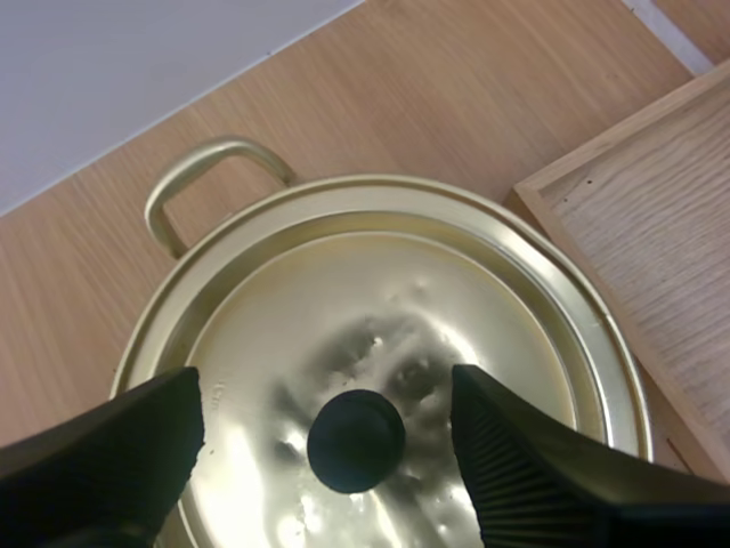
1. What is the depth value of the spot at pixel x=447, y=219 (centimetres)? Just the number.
15.3
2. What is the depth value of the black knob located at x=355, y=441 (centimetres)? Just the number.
11.6
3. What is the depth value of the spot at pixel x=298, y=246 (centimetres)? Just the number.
15.9
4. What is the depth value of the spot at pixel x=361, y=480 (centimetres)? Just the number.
11.6
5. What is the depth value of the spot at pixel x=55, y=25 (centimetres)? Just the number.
24.7
